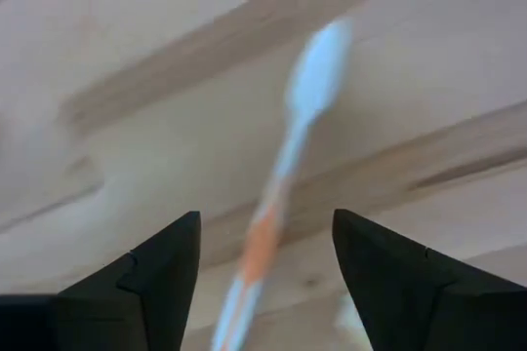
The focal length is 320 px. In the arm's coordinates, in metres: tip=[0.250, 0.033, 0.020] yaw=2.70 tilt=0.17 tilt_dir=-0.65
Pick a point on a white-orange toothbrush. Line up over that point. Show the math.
White-orange toothbrush: at (269, 211)
Where the gripper would land: (279, 192)
Gap right in the picture ~ -0.005 m
Gap up in the picture ~ -0.009 m
Picture right, in the arm's axes = (cos(yaw), sin(yaw)) = (cos(2.70), sin(2.70)) = (-0.904, 0.427)
Picture up, in the arm's axes = (-sin(yaw), cos(yaw)) = (-0.427, -0.904)
Move = gap right * picture right + gap up * picture up = -0.005 * (-0.904, 0.427) + (-0.009) * (-0.427, -0.904) = (0.008, 0.006) m
Target = tip + move = (0.250, 0.033) + (0.008, 0.006) = (0.258, 0.039) m
Length of the move = sqrt(0.008**2 + 0.006**2) = 0.010 m
Lined up already (within 0.02 m)? 0.010 < 0.02, so yes
